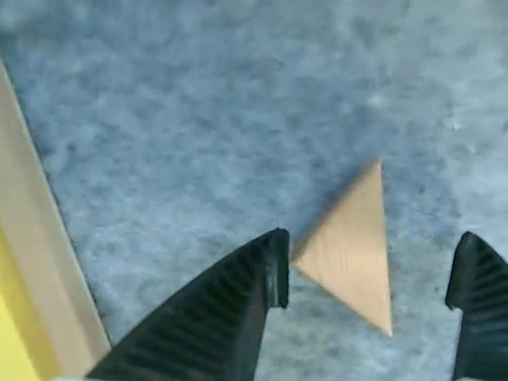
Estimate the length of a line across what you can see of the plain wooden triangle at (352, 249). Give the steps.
Actual size ≈ 2.4 cm
Edges: (292, 254), (387, 247)
Apparent size = √((387 − 292)² + (254 − 247)²) = 95 px
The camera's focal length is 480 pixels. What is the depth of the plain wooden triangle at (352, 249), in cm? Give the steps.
Depth = focal length × actual size / apparent size = 480 × 2.4 / 95 = 12.1 cm
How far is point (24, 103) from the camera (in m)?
0.121
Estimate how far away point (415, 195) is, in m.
0.125
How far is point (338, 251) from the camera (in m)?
0.121
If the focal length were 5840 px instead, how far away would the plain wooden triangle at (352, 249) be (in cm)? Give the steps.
Depth = focal length × actual size / apparent size = 5840 × 2.4 / 95 = 147.5 cm
